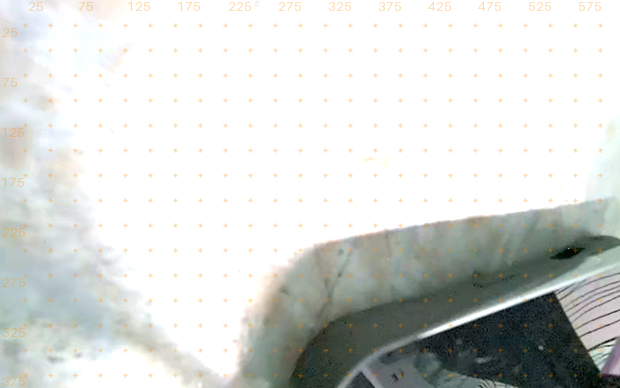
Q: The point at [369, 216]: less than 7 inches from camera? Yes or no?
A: yes
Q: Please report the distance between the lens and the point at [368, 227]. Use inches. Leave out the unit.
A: 3.7
